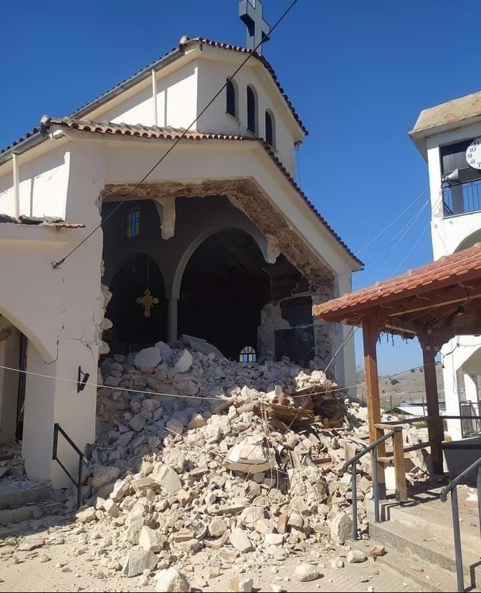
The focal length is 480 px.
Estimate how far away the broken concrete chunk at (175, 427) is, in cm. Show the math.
Opposite edges: (166, 422), (182, 431)
Actual span ≈ 32.0 cm
Span in the image = √((182 − 166)² + (431 − 422)²) = 18 px
Distance from the camera = focal length × actual span ÷ span in the image = 480 × 32.0 ÷ 18 = 853.3 cm
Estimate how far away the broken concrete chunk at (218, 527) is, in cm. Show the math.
Opposite edges: (217, 516), (217, 537)
Actual span ≈ 26.0 cm
Span in the image = 537 − 516 = 21 px
Distance from the camera = focal length × actual span ÷ span in the image = 480 × 26.0 ÷ 21 = 594.3 cm
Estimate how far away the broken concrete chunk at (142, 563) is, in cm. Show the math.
Opposite edges: (123, 563), (157, 563)
Actual span ≈ 35.3 cm
Span in the image = 157 − 123 = 34 px
Distance from the camera = focal length × actual span ÷ span in the image = 480 × 35.3 ÷ 34 = 498.4 cm
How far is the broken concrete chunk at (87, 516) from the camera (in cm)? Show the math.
Opposite edges: (75, 515), (96, 515)
Actual span ≈ 28.9 cm
Span in the image = 96 − 75 = 21 px
Distance from the camera = focal length × actual span ÷ span in the image = 480 × 28.9 ÷ 21 = 660.6 cm
